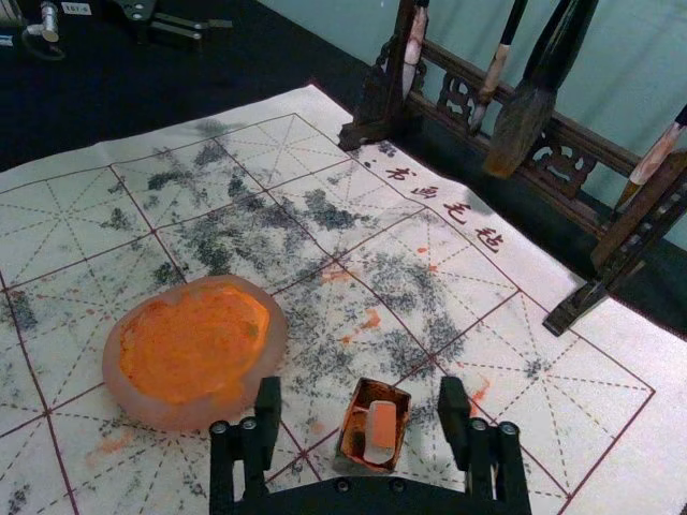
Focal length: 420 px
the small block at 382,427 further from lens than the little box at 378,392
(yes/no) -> no
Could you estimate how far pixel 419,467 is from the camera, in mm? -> 224 mm
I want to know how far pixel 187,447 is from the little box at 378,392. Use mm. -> 104 mm
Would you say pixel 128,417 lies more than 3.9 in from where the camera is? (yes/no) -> yes
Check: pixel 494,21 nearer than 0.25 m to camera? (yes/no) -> no
